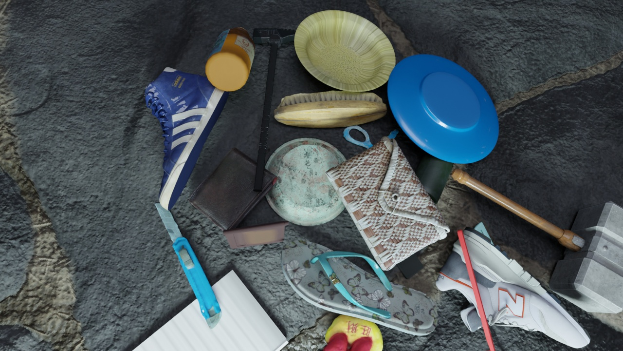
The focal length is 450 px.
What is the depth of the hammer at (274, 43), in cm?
74.5
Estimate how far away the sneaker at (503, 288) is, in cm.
70.4
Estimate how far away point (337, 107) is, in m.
0.75
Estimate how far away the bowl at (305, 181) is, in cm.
74.7
